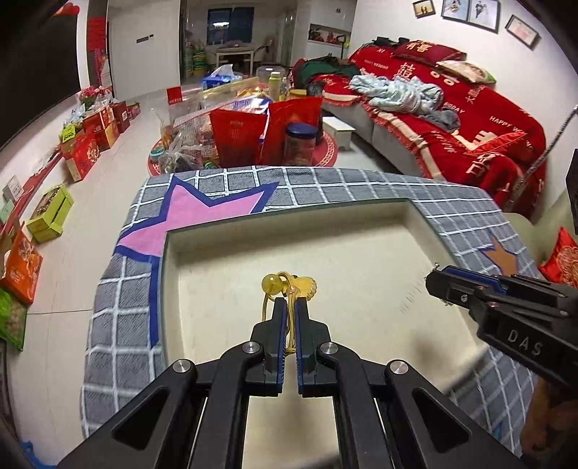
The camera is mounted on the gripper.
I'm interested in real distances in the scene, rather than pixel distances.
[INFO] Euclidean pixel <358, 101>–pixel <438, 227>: 1.486 m
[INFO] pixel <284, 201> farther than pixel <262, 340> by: 0.199 m
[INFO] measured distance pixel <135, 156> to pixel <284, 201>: 1.829 m
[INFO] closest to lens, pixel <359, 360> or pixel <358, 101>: Pixel <359, 360>
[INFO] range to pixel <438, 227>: 0.288 m
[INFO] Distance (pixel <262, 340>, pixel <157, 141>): 2.144 m
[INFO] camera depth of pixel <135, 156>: 1.396 m
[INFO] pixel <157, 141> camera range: 1.570 m
